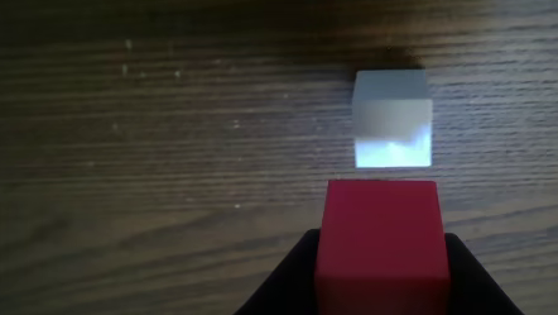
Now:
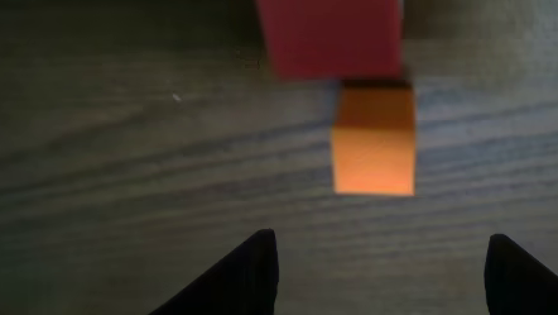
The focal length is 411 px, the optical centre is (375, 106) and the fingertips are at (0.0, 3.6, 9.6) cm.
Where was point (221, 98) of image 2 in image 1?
[275, 205]
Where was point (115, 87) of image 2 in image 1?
[186, 198]
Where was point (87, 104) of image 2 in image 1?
[160, 210]
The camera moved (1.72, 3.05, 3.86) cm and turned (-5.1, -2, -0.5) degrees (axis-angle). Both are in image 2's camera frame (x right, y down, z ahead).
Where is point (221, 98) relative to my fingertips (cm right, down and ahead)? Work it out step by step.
Same point in image 1: (275, 205)
Lens distortion: small
With the camera's turn undone = (275, 205) rotated by (5.1, 2, 0.5) degrees = (291, 166)
Shift in x = 291 - 221 = 70 px
Pixels from centre = 291 - 375 = -84 px
Depth = (focal length * move right - pixels from centre * move ahead) / shift = (411 * 1.72 - (-84) * 3.86) / 70 = (706.92 - (-324.24)) / 70 = 1031.16 / 70 = 14.7 cm
Right of the camera = (x - centre x) * depth / focal length = (221 - 375) * 14.7 / 411 = -5.5 cm
Down from the camera = (y - centre y) * depth / focal length = (98 - 106) * 14.7 / 411 = -0.3 cm
Offset = (right, down, depth) - fingertips = (-5.5, -0.3, 14.7) - (0.0, 3.6, 9.6) = (-5.5, -3.9, 5.1) cm
Would the fingertips close on that exact spot? no
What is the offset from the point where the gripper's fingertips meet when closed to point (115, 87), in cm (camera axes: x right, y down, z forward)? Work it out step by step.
Same point in image 1: (186, 198)
Lens distortion: small
With the camera's turn undone = (186, 198) rotated by (5.1, 2, 0.5) degrees = (205, 158)
Shift in x = 205 - 115 = 90 px
Pixels from centre = 205 - 375 = -170 px
Depth = (focal length * move right - pixels from centre * move ahead) / shift = (411 * 1.72 - (-170) * 3.86) / 90 = (706.92 - (-656.2)) / 90 = 1363.12 / 90 = 15.1 cm
Right of the camera = (x - centre x) * depth / focal length = (115 - 375) * 15.1 / 411 = -9.6 cm
Down from the camera = (y - centre y) * depth / focal length = (87 - 106) * 15.1 / 411 = -0.7 cm
Offset = (right, down, depth) - fingertips = (-9.6, -0.7, 15.1) - (0.0, 3.6, 9.6) = (-9.6, -4.3, 5.5) cm
Would the fingertips close on that exact spot? no
